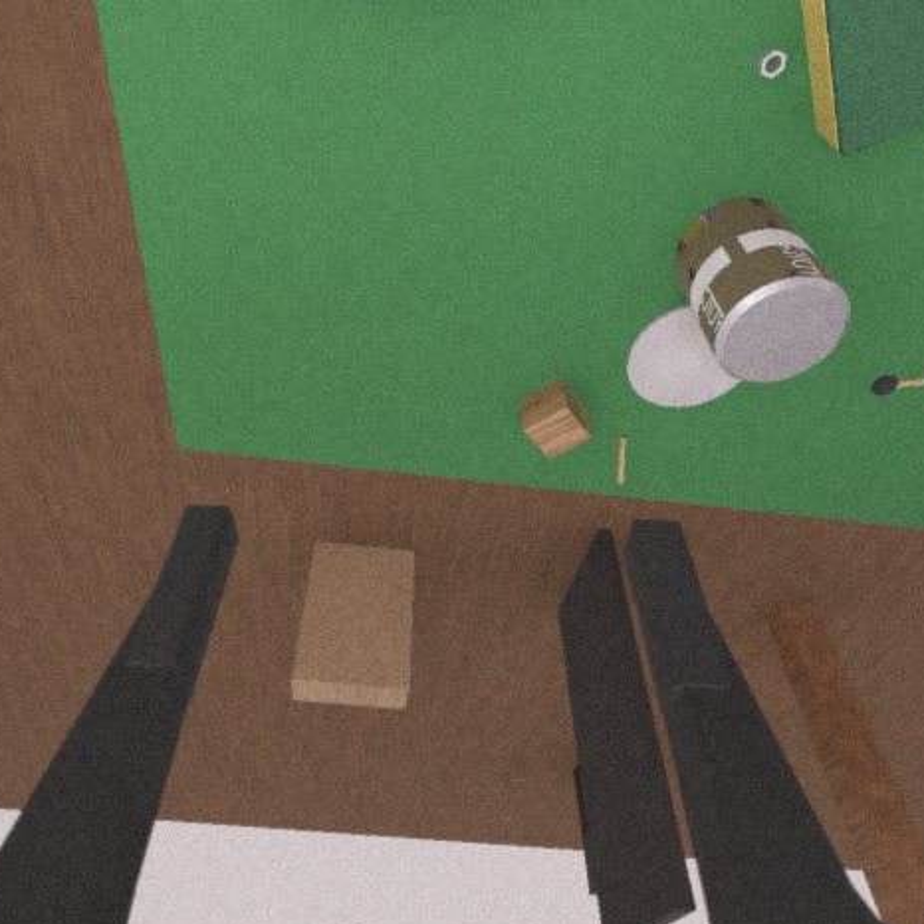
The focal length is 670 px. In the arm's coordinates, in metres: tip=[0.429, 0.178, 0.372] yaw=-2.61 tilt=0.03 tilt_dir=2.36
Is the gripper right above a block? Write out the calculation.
Block: at (556, 419)
Going straight down, the gripper lands at: (439, 25)
Gap right in the image: about 0.100 m
Gap up in the image: about -0.257 m
Image right, in the arm's axes = (cos(yaw), sin(yaw)) = (cos(-2.61), sin(-2.61)) = (-0.862, -0.507)
Image up, in the arm's axes = (-sin(yaw), cos(yaw)) = (0.507, -0.862)
Move = gap right * image right + gap up * image up = 0.100 * (-0.862, -0.507) + (-0.257) * (0.507, -0.862) = (-0.216, 0.171) m
Goal = tip + move = (0.429, 0.178) + (-0.216, 0.171) = (0.213, 0.349) m
Length of the move = sqrt((-0.216)^2 + 0.171^2) = 0.275 m
Lined up (within 0.02 m)? 0.275 >= 0.02, so no
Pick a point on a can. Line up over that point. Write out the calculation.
Can: at (758, 292)
Going straight down, the gripper lands at: (439, 25)
Gap right in the image: about 0.182 m
Gap up in the image: about -0.102 m
Image right, in the arm's axes = (cos(yaw), sin(yaw)) = (cos(-2.61), sin(-2.61)) = (-0.862, -0.507)
Image up, in the arm's axes = (-sin(yaw), cos(yaw)) = (0.507, -0.862)
Move = gap right * image right + gap up * image up = 0.182 * (-0.862, -0.507) + (-0.102) * (0.507, -0.862) = (-0.209, -0.004) m
Goal = tip + move = (0.429, 0.178) + (-0.209, -0.004) = (0.220, 0.174) m
Length of the move = sqrt((-0.209)^2 + (-0.004)^2) = 0.209 m
Lined up before moving (within 0.02 m)? 0.209 >= 0.02, so no
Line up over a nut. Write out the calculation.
Nut: at (776, 68)
Going straight down, the gripper lands at: (439, 25)
Gap right in the image: about 0.196 m
Gap up in the image: about -0.019 m
Image right, in the arm's axes = (cos(yaw), sin(yaw)) = (cos(-2.61), sin(-2.61)) = (-0.862, -0.507)
Image up, in the arm's axes = (-sin(yaw), cos(yaw)) = (0.507, -0.862)
Move = gap right * image right + gap up * image up = 0.196 * (-0.862, -0.507) + (-0.019) * (0.507, -0.862) = (-0.179, -0.083) m
Goal = tip + move = (0.429, 0.178) + (-0.179, -0.083) = (0.250, 0.095) m
Length of the move = sqrt((-0.179)^2 + (-0.083)^2) = 0.197 m
Lined up before moving (within 0.02 m)? 0.197 >= 0.02, so no
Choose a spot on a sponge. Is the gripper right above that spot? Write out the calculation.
Sponge: at (887, 66)
Going straight down, the gripper lands at: (439, 25)
Gap right in the image: about 0.237 m
Gap up in the image: about -0.008 m
Image right, in the arm's axes = (cos(yaw), sin(yaw)) = (cos(-2.61), sin(-2.61)) = (-0.862, -0.507)
Image up, in the arm's axes = (-sin(yaw), cos(yaw)) = (0.507, -0.862)
Move = gap right * image right + gap up * image up = 0.237 * (-0.862, -0.507) + (-0.008) * (0.507, -0.862) = (-0.208, -0.113) m
Goal = tip + move = (0.429, 0.178) + (-0.208, -0.113) = (0.221, 0.065) m
Length of the move = sqrt((-0.208)^2 + (-0.113)^2) = 0.237 m
Lined up (within 0.02 m)? 0.237 >= 0.02, so no
